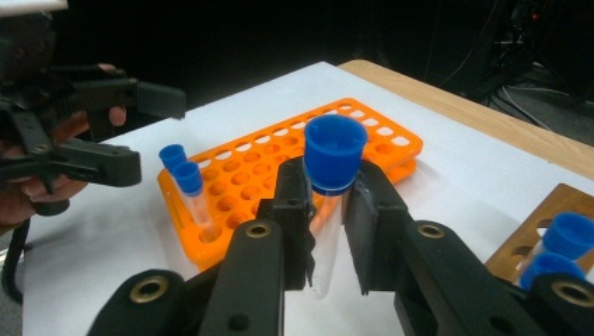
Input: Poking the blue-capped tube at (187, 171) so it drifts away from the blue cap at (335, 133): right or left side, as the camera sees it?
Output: right
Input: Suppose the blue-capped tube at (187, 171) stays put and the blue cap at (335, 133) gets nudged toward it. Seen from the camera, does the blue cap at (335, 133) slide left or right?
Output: left
